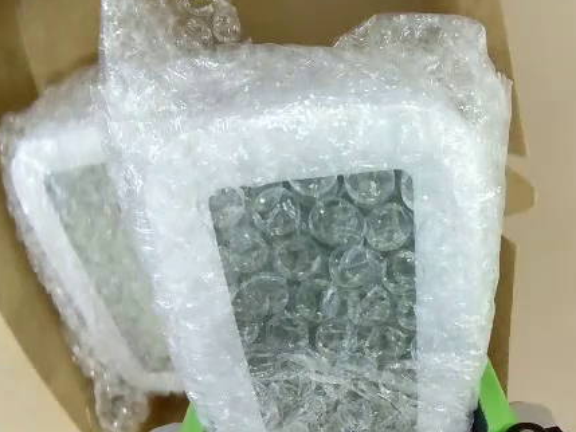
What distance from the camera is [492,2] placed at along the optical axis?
4.57 inches

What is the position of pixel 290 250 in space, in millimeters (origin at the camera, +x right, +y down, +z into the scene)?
(0, 6, 93)

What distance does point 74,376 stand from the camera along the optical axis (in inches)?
7.83

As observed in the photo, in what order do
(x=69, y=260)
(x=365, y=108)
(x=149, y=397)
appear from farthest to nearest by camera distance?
(x=149, y=397)
(x=69, y=260)
(x=365, y=108)

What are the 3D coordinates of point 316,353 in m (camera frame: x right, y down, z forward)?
(0.006, 0.029, 0.102)

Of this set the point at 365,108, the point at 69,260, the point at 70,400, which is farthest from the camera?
the point at 70,400

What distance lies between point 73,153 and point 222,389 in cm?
9.4

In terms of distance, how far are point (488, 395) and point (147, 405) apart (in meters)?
0.172

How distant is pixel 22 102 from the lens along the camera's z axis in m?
0.200

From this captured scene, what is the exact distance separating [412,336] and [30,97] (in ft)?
0.661

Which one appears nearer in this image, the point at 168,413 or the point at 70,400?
the point at 70,400

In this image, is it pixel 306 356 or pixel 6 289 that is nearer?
pixel 306 356

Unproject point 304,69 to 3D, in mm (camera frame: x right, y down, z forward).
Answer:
(3, -27, 88)

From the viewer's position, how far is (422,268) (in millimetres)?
93

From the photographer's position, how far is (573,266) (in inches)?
9.54

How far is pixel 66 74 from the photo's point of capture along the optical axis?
0.210m

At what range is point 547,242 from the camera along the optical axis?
23.7 cm

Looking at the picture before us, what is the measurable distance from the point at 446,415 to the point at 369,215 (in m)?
0.057

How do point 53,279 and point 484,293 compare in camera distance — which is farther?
point 53,279

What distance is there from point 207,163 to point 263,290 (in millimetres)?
28

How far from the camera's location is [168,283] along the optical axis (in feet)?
0.315

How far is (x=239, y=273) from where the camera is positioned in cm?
9.5

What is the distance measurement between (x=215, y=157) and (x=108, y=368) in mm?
157
